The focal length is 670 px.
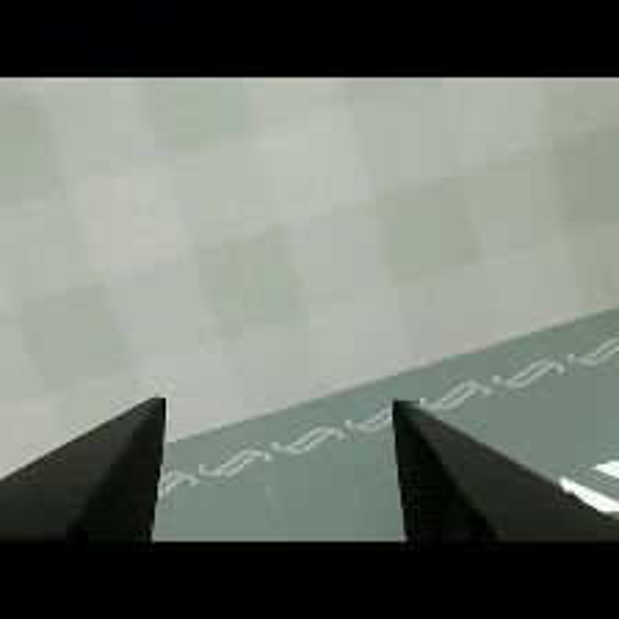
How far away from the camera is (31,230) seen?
269 millimetres

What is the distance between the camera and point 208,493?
11.90 inches

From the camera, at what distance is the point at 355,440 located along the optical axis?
0.988 feet

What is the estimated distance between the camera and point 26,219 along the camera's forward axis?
0.268 metres

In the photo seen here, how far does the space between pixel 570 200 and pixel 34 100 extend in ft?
0.729

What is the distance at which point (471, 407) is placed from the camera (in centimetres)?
30.2

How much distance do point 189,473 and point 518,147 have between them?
7.87 inches

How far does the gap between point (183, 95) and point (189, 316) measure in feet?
0.293

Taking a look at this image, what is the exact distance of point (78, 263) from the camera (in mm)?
273

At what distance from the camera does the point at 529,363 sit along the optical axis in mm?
298

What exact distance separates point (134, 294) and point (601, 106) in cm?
20.8

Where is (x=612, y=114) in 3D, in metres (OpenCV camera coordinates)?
(0.134, -0.085, 0.274)

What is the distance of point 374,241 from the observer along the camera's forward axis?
0.280 meters

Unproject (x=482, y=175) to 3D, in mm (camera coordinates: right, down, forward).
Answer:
(81, -60, 276)

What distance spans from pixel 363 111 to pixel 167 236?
0.094 metres

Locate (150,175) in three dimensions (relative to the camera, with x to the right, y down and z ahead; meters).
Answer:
(-0.055, -0.058, 0.267)

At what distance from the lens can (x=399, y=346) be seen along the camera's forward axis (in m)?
0.292

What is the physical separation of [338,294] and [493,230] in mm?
71
